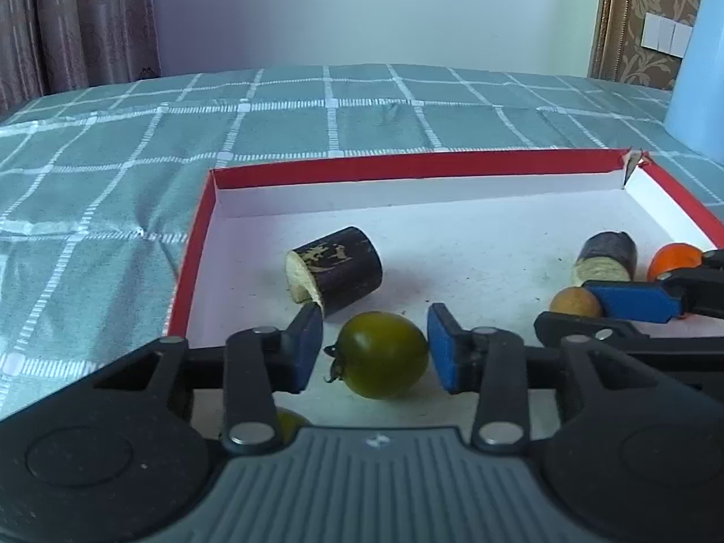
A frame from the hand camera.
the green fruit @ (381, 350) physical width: 1.4 inches
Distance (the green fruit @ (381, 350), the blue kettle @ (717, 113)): 20.0 inches
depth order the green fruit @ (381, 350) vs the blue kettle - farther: The blue kettle
